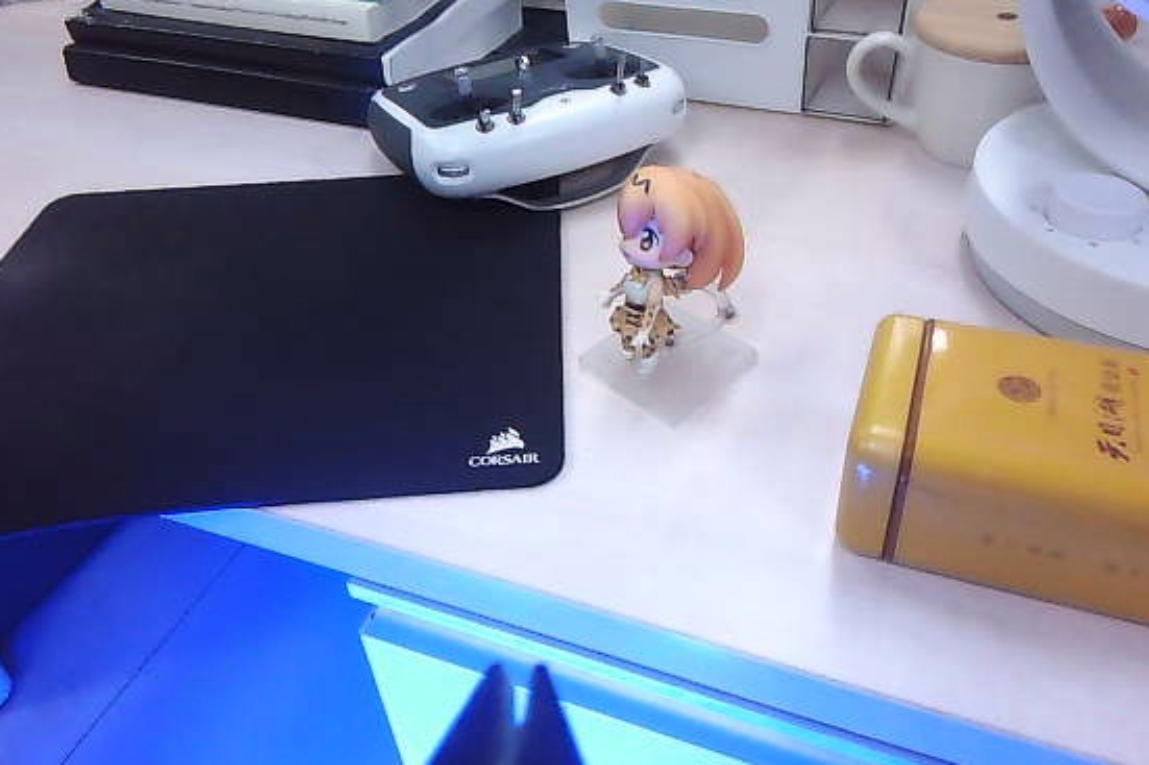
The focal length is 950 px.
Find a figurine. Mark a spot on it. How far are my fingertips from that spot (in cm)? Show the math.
Where the fingertips would meet: at (515, 680), depth ≈ 9.6 cm
Figurine: at (682, 247), depth ≈ 38.7 cm
Forward = object depth - fingertip depth = 38.7 - 9.6 = 29.1 cm
Right of the fingertips ≈ 4.1 cm
Down from the fingertips ≈ -6.4 cm
Total distance = √(forward² + right² + down²) = √(29.1² + 4.1² + (-6.4)²) = 30.1 cm
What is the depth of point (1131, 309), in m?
0.40
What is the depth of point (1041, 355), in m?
0.34
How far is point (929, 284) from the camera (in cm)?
48.6
